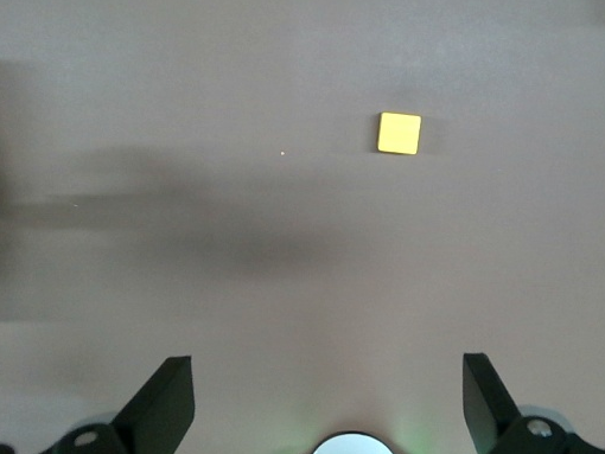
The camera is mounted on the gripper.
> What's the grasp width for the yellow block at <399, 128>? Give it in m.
Around 0.048 m, I'd say.
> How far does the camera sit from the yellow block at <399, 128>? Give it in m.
It's roughly 0.585 m from the lens.
